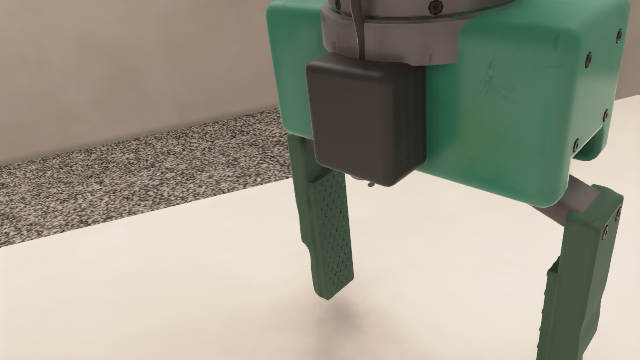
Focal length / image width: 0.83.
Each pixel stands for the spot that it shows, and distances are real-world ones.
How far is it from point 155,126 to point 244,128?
43.7cm

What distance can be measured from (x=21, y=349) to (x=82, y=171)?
2.205 meters

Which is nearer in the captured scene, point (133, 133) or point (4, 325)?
point (4, 325)

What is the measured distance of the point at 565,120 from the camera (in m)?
0.139

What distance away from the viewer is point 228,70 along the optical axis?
2.571 meters

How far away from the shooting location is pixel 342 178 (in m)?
0.257

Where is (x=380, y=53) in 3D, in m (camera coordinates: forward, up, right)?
(0.154, 0.036, 0.017)

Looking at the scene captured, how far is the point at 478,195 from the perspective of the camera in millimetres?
372

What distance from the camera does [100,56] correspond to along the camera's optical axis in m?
2.373

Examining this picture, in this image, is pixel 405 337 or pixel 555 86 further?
pixel 405 337

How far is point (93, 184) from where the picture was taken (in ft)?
7.187

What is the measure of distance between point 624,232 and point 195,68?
94.30 inches

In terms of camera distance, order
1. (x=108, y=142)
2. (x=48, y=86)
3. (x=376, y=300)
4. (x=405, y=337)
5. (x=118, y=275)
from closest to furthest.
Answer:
1. (x=405, y=337)
2. (x=376, y=300)
3. (x=118, y=275)
4. (x=48, y=86)
5. (x=108, y=142)

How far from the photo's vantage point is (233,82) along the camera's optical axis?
2.604 meters

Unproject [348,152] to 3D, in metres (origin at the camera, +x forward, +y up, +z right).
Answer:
(0.165, 0.008, 0.009)

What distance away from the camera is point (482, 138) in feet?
0.510

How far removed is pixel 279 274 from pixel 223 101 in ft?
7.863

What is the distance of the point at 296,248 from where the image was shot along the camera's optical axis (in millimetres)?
340

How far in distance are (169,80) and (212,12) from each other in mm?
373

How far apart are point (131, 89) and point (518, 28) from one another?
254.2cm

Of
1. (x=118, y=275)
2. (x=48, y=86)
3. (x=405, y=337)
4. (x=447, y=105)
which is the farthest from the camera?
(x=48, y=86)

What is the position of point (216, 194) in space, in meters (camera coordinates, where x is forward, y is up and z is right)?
(2.013, -0.054, -0.388)
